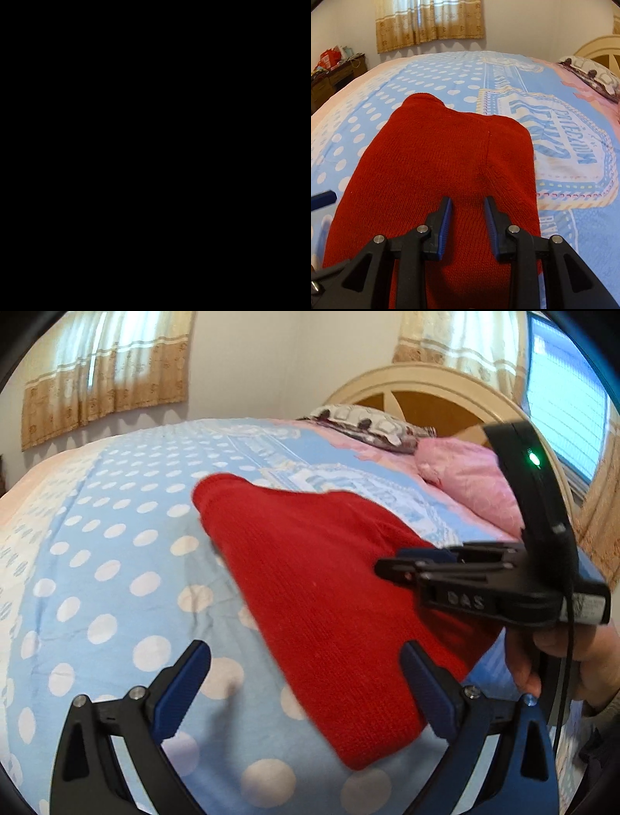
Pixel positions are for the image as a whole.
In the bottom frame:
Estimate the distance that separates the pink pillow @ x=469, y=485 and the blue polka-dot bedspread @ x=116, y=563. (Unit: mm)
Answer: Approximately 707 mm.
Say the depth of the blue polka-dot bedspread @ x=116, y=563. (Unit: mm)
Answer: Depth: 181 mm.
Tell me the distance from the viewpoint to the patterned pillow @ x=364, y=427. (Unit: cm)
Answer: Around 84.4 cm.
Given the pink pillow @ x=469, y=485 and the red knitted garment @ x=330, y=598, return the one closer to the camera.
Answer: The red knitted garment sits closer.
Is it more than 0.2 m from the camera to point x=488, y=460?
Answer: yes
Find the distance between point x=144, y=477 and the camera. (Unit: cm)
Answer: About 32.6 cm from the camera.
